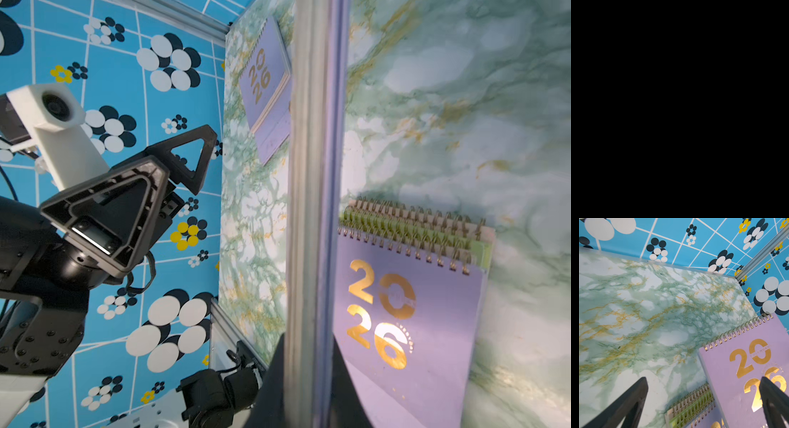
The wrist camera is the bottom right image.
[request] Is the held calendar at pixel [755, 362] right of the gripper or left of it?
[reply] right
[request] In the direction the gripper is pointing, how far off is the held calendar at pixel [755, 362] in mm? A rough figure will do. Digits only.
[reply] 73
